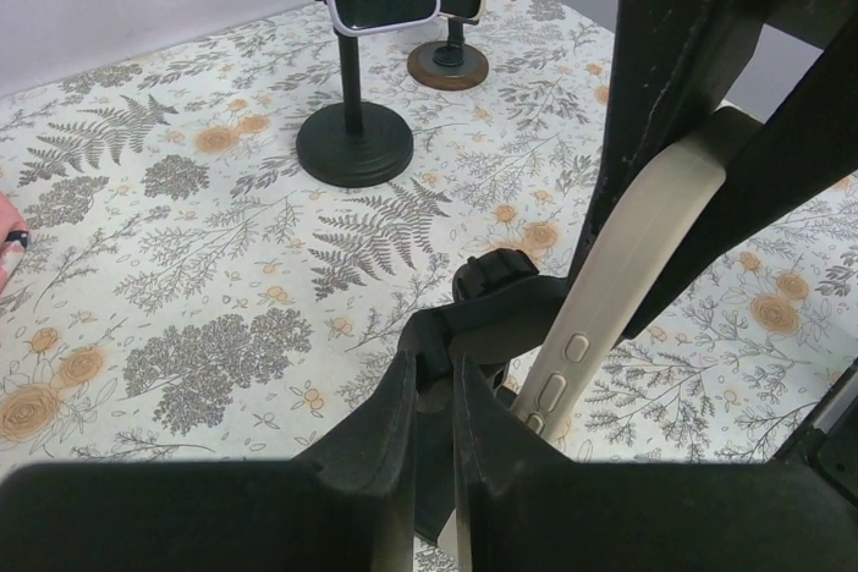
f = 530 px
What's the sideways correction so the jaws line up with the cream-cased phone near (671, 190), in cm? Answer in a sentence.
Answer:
Laterally, the cream-cased phone near (671, 190) lies away from the gripper tips by 4.1 centimeters to the right.
